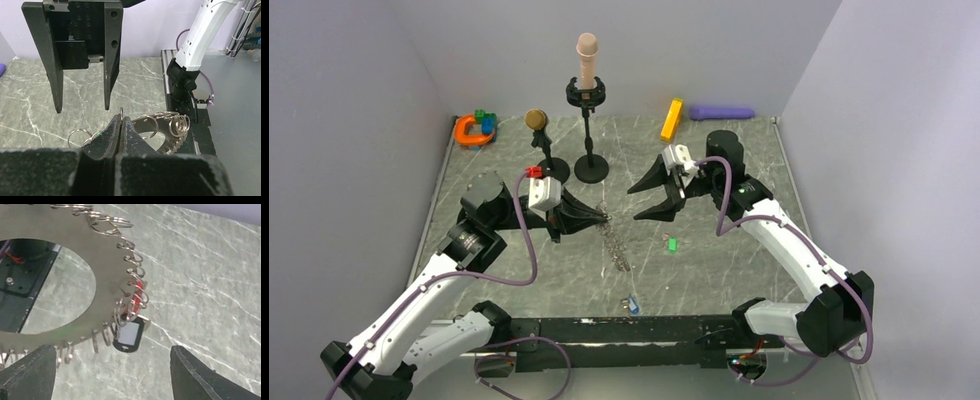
- How much more distant than the spot at (204, 396) is the spot at (256, 366) in cm? Round it.
- 42 centimeters
- The spot at (32, 295) is how far from the camera in cm? Round it.
- 53 centimeters
- Which is nearest the camera out of the spot at (3, 264) and the spot at (229, 396)?
- the spot at (229, 396)
- What distance is there between the spot at (32, 295) and the spot at (256, 366) in cm? Round it.
- 38 centimeters
